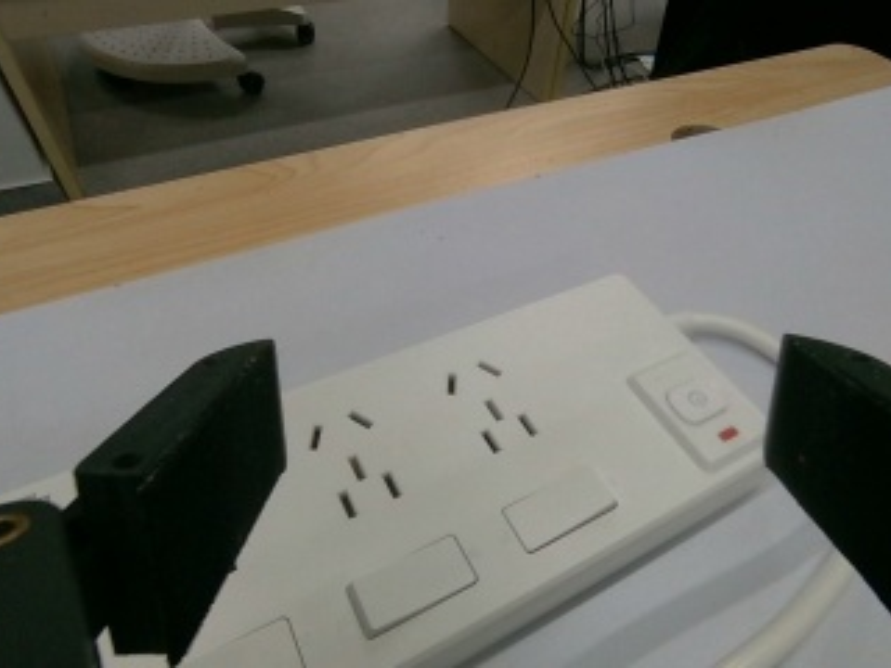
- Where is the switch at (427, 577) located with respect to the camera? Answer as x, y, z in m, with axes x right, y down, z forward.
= (-0.008, 0.059, 0.147)
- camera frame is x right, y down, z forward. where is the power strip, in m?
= (0.017, 0.034, 0.174)
